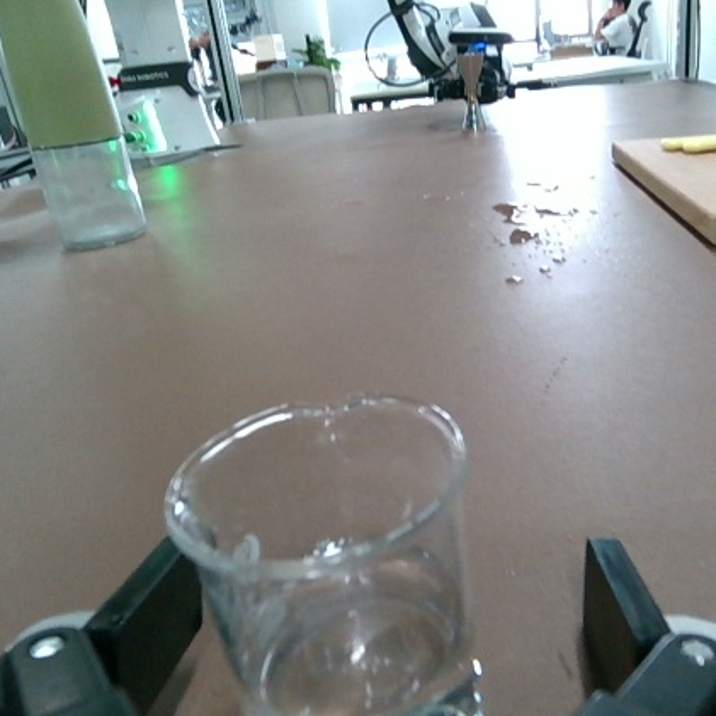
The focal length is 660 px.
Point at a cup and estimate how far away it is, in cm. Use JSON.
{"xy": [313, 516], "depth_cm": 17.4}
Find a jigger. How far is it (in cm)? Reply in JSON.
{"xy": [468, 60], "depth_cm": 100.8}
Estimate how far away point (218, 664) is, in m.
0.14
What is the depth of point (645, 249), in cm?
39.1
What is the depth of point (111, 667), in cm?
11.2
